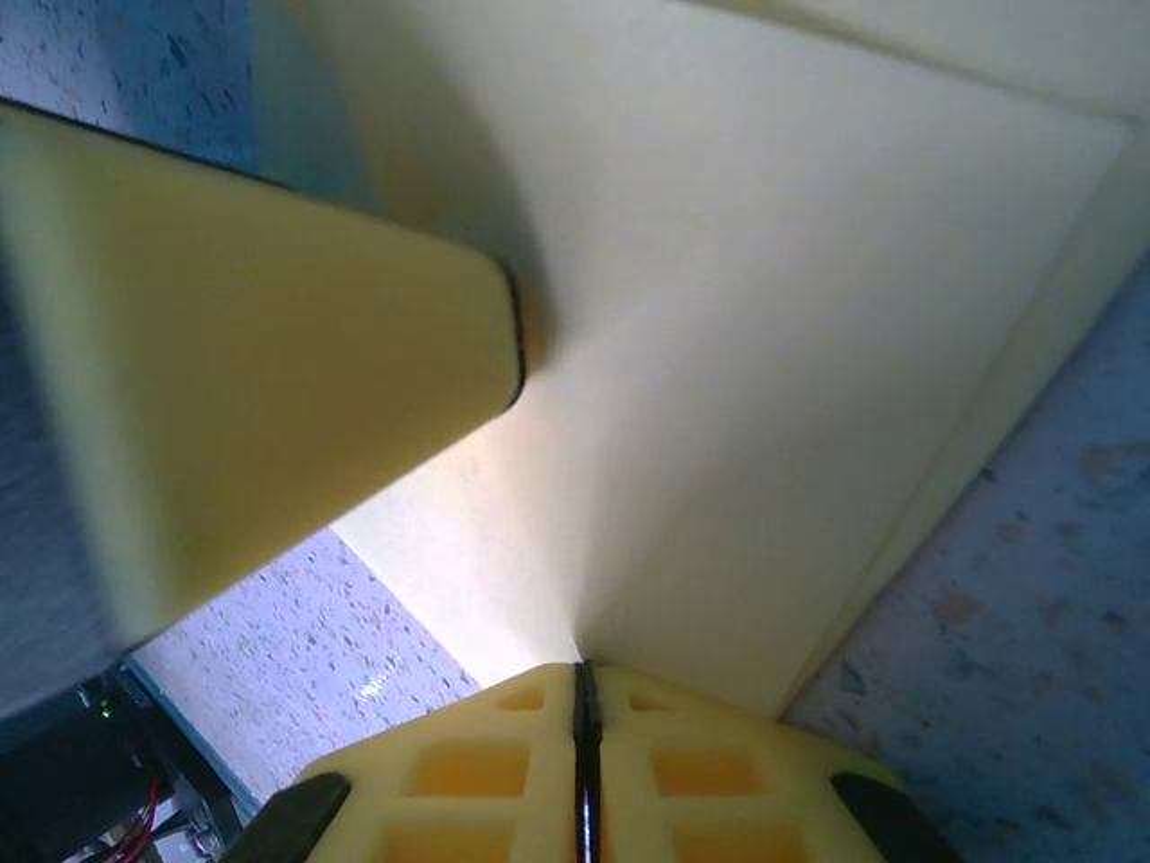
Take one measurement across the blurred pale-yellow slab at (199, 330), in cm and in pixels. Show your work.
Real size ≈ 3.3 cm
Edges: (41, 381), (462, 246)
Size in the image = √((462 − 41)² + (381 − 246)²) = 442 px
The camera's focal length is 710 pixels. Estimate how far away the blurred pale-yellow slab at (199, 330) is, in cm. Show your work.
Distance from the camera = focal length × real size ÷ size in the image = 710 × 3.3 ÷ 442 = 5.3 cm
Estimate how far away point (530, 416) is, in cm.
8.2
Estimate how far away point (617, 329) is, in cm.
6.9
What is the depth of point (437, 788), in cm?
7.0
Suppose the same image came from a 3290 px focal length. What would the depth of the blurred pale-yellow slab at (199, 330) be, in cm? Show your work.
Distance from the camera = focal length × real size ÷ size in the image = 3290 × 3.3 ÷ 442 = 24.6 cm
